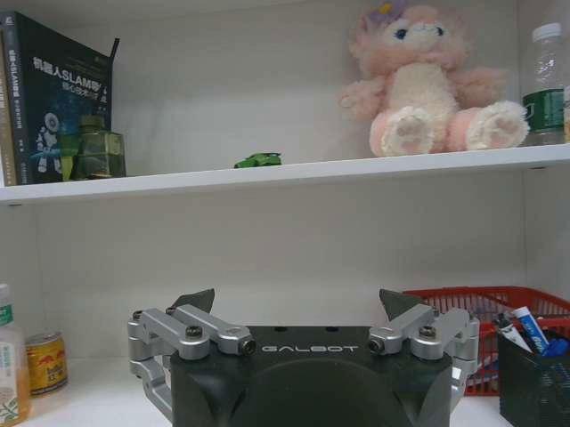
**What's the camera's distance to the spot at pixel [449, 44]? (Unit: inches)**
20.7 in or so.

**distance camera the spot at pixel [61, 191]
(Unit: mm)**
I'd estimate 457 mm.

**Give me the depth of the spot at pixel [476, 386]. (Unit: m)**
Roughly 0.500 m from the viewpoint.

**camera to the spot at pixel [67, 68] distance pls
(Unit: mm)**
Around 589 mm.

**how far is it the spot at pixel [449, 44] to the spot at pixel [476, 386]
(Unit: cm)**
approx 51.0 cm

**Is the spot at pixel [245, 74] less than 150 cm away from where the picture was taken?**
Yes.

